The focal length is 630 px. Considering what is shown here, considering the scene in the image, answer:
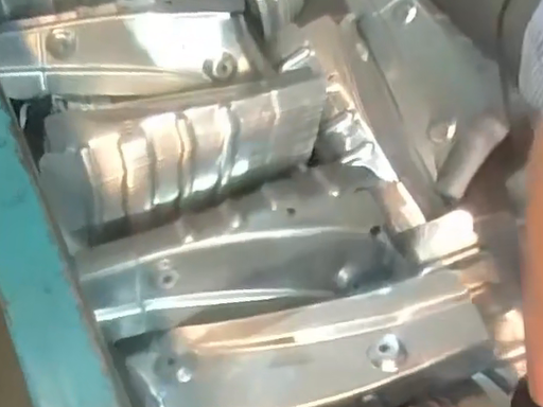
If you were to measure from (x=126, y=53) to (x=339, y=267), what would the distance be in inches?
12.97

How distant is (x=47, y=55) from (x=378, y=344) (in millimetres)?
452

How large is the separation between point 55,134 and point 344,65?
38.6 cm

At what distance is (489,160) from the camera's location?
77.8cm

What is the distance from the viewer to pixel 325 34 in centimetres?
80.5

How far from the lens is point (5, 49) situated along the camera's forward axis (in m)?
0.72

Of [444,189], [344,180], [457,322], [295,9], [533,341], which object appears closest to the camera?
[533,341]

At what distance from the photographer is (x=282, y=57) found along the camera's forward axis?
79.4cm

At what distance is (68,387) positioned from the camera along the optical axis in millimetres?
293

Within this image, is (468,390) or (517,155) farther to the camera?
(517,155)

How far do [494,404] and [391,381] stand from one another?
0.326 feet

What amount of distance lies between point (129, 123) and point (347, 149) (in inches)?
10.90

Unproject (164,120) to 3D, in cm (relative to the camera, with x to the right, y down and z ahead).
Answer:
(-10.5, -8.2, 61.1)

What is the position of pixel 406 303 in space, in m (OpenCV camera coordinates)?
(0.113, 0.085, 0.560)

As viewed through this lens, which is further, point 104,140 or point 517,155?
point 517,155

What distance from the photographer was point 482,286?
2.221 ft

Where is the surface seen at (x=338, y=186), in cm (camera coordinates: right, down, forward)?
(6.2, -1.7, 61.3)

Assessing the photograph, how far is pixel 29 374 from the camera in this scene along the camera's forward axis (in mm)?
294

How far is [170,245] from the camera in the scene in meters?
0.57

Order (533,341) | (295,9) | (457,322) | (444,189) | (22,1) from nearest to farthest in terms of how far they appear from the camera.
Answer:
(533,341) → (457,322) → (22,1) → (444,189) → (295,9)

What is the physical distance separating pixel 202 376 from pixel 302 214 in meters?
0.17

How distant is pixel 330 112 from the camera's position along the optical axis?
0.79 metres

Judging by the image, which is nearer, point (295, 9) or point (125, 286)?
point (125, 286)
